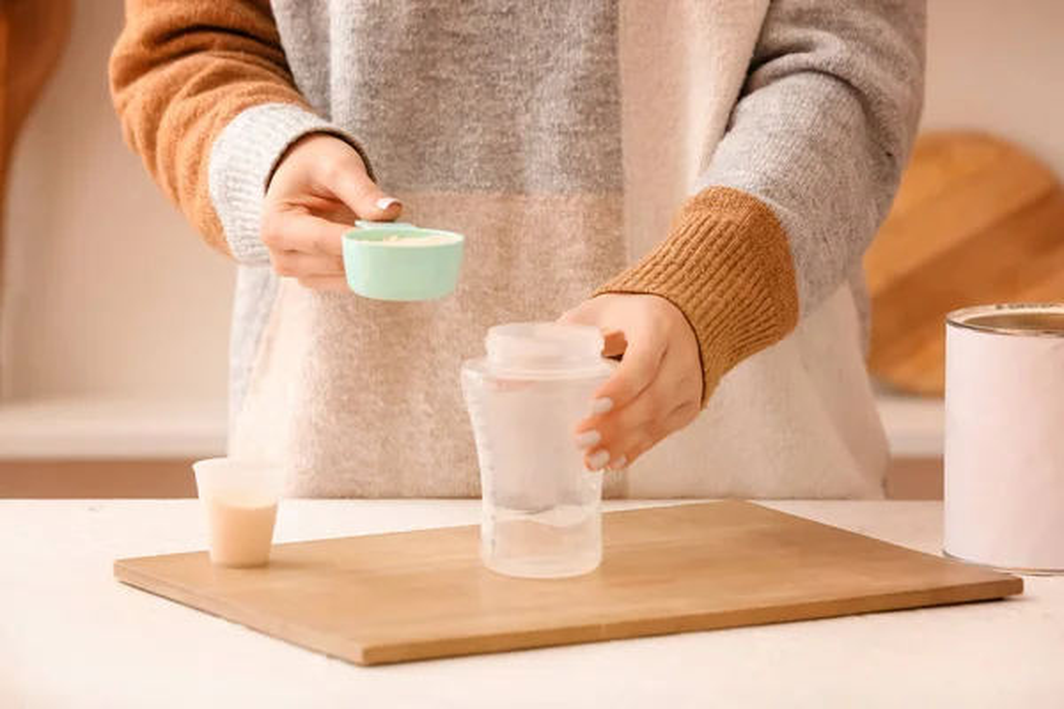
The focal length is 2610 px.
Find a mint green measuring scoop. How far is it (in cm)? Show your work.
Position in the image: (401, 261)
Opposite edges: (344, 257), (460, 264)
Apparent size = √((460 − 344)² + (264 − 257)²) = 116 px
Real size ≈ 6.3 cm
Depth = focal length × real size / apparent size = 2610 × 6.3 / 116 = 141.8 cm
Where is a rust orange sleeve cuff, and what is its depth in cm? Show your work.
Position in the image: (722, 279)
Opposite edges: (701, 192), (743, 358)
Apparent size = √((743 − 701)² + (358 − 192)²) = 171 px
Real size ≈ 9.8 cm
Depth = focal length × real size / apparent size = 2610 × 9.8 / 171 = 149.6 cm
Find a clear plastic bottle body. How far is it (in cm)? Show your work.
Position in the image: (536, 461)
Opposite edges: (529, 325), (543, 576)
Apparent size = √((543 − 529)² + (576 − 325)²) = 251 px
Real size ≈ 13.4 cm
Depth = focal length × real size / apparent size = 2610 × 13.4 / 251 = 139.3 cm
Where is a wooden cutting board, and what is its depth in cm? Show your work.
Position in the image: (584, 608)
Opposite edges: (123, 580), (1017, 580)
Apparent size = 1017 − 123 = 894 px
Real size ≈ 46.3 cm
Depth = focal length × real size / apparent size = 2610 × 46.3 / 894 = 135.2 cm
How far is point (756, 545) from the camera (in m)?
1.445
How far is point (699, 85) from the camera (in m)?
1.666
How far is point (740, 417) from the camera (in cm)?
169.5
